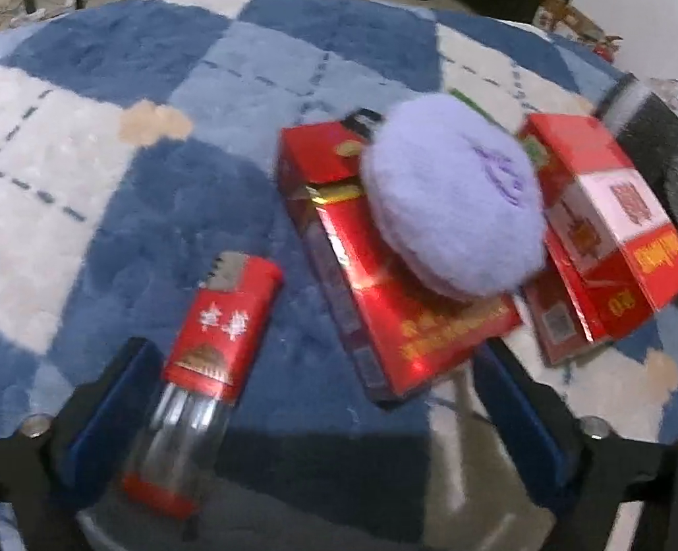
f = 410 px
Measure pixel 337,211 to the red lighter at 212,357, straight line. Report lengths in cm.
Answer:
approx 5.3 cm
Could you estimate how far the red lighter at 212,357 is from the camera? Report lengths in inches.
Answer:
I'd estimate 4.1 in.
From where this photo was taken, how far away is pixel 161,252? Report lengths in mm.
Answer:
Roughly 122 mm from the viewpoint.
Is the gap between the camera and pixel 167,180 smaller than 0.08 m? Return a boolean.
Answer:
false
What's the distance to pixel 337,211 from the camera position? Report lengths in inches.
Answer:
Estimated at 4.5 in.
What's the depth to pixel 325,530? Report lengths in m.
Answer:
Around 0.097 m.
